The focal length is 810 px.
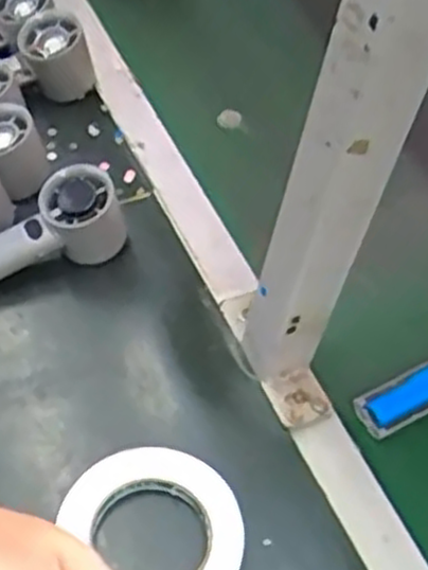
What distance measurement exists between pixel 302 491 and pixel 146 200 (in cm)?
28.3

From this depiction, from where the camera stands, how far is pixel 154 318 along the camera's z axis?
2.044ft

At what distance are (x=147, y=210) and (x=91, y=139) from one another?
0.093 meters

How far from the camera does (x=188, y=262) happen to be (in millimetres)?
670

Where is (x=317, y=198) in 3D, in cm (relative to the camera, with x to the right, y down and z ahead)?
(5.6, -4.6, 46.9)

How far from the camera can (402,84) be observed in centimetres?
41.7

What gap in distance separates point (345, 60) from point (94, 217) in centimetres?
26.3

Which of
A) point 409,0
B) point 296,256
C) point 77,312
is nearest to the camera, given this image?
point 409,0

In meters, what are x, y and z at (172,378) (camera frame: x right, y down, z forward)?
(-0.032, 0.071, 0.605)

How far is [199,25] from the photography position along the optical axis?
0.841 metres

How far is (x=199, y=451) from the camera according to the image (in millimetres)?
554

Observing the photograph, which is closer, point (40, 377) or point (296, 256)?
point (296, 256)

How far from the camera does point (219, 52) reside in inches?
32.42

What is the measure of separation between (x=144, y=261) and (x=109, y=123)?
0.151 meters

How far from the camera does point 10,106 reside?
66.9cm

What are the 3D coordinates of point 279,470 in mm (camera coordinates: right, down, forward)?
(46, 131, 566)

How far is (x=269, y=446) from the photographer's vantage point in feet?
1.886

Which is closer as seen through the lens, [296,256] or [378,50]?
[378,50]

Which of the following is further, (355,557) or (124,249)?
(124,249)

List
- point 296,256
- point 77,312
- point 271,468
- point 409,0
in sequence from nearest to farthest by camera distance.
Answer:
point 409,0 → point 296,256 → point 271,468 → point 77,312

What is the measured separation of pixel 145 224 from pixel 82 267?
74 mm

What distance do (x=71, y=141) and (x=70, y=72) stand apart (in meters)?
0.063

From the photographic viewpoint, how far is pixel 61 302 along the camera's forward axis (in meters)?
0.634
